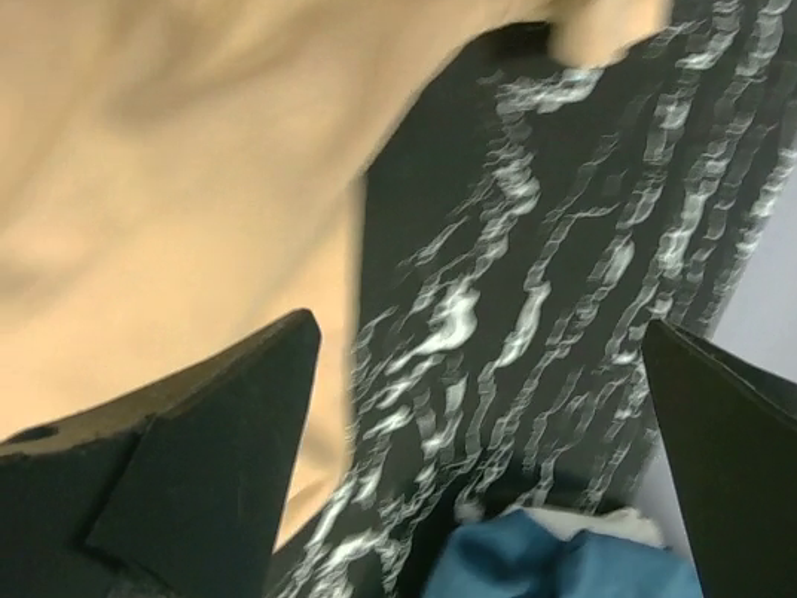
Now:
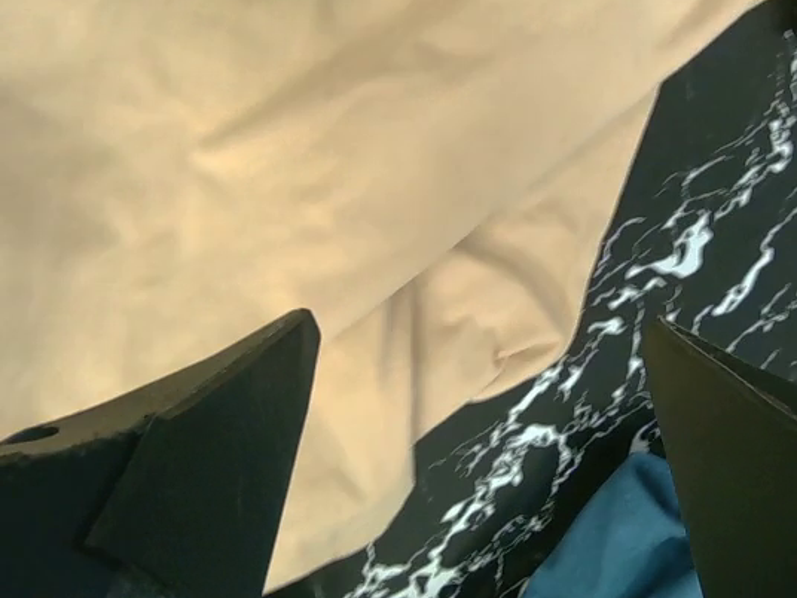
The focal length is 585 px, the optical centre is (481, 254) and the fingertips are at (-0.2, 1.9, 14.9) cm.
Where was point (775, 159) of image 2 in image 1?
[518, 203]
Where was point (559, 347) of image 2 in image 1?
[336, 473]
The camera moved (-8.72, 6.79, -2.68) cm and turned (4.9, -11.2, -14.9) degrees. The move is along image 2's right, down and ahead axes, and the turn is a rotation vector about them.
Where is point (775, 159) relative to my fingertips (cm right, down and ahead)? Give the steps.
In image 1: (518, 203)
Lens distortion: small
With the camera's turn undone = (518, 203) rotated by (-4.9, 11.2, 14.9) degrees = (640, 279)
Disparity in x = 640 - 775 = -135 px
Pixels from centre = 640 - 481 = 159 px
Depth = (focal length · move right - pixels from centre · move ahead) / disparity = (585 · (-8.72) - 159 · (-2.68)) / (-135) = (-5101.2 - (-426.12)) / (-135) = -4675.08 / (-135) = 34.6 cm
Right of the camera ≈ 17.6 cm
Down from the camera ≈ -5.7 cm
From the fingertips = (right, down, depth) - fingertips = (17.6, -5.7, 34.6) - (-0.2, 1.9, 14.9) = (17.8, -7.6, 19.7) cm
Would closing now pinch that exact spot? no
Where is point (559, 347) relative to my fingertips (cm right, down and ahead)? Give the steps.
In image 1: (336, 473)
Lens distortion: small
With the camera's turn undone = (336, 473) rotated by (-4.9, 11.2, 14.9) degrees = (392, 492)
Disparity in x = 392 - 559 = -167 px
Pixels from centre = 392 - 481 = -89 px
Depth = (focal length · move right - pixels from centre · move ahead) / disparity = (585 · (-8.72) - (-89) · (-2.68)) / (-167) = (-5101.2 - 238.52) / (-167) = -5339.72 / (-167) = 32.0 cm
Right of the camera = (x - centre x) · depth / focal length = (559 - 481) · 32.0 / 585 = 4.3 cm
Down from the camera = (y - centre y) · depth / focal length = (347 - 254) · 32.0 / 585 = 5.1 cm
From the fingertips = (right, down, depth) - fingertips = (4.3, 5.1, 32.0) - (-0.2, 1.9, 14.9) = (4.5, 3.2, 17.1) cm
Would closing now pinch that exact spot? no
